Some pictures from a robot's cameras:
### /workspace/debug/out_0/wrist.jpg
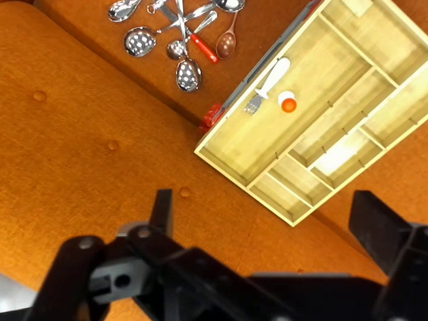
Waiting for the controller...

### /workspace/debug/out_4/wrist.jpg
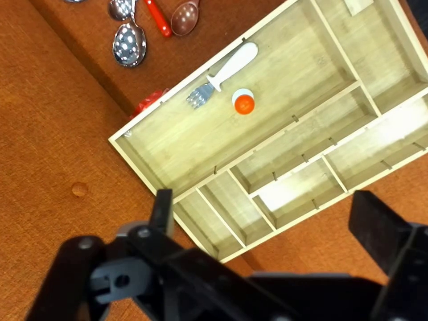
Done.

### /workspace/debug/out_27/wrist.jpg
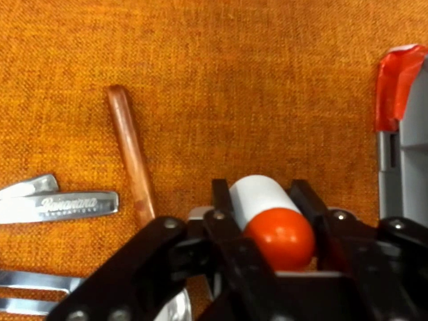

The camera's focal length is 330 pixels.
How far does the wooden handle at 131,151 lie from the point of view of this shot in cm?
17.5 centimetres
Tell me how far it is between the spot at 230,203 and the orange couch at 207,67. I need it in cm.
9.4 centimetres
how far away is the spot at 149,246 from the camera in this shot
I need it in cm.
10.5 centimetres
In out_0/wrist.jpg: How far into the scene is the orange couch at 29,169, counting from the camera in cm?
57.6 centimetres
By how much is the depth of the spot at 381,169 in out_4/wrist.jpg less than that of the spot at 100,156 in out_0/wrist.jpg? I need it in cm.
12.6 centimetres
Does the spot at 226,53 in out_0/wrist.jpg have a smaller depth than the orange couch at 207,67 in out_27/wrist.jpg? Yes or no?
no
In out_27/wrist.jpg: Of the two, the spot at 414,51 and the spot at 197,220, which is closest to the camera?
the spot at 197,220
